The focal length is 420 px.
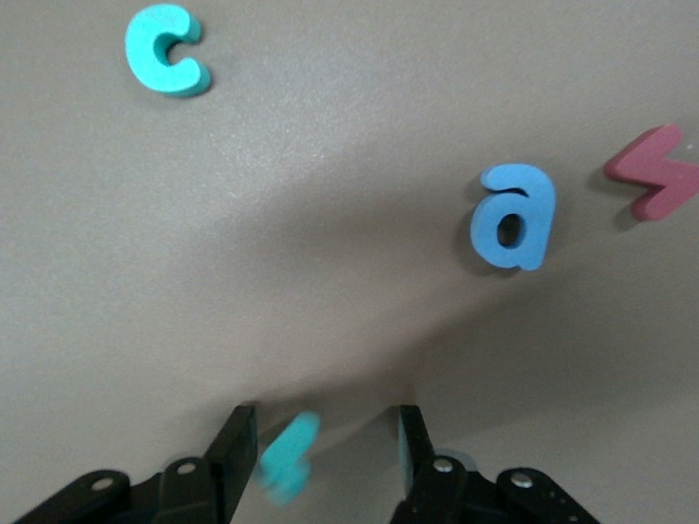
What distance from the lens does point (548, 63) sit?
13.3cm

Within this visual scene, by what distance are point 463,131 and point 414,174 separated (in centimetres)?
2.1

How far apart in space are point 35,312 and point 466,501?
15.4 cm

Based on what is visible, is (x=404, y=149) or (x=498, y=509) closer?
(x=498, y=509)

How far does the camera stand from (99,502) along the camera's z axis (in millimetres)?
98

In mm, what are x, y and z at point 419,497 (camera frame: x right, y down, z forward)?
(15, 53, 96)

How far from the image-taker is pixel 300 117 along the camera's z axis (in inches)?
5.36

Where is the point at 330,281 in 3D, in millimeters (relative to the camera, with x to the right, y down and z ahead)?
(-8, 5, 146)

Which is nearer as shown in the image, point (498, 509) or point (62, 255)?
point (498, 509)

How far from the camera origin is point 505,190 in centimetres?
13.7

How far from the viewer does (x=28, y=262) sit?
0.146 m

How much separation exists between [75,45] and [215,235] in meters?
0.073

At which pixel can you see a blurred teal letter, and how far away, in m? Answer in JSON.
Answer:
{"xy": [291, 460], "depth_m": 0.144}

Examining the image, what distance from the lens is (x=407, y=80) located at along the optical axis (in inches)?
5.28

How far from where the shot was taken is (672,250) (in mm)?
143

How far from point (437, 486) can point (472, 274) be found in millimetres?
69

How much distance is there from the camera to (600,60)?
0.133 meters
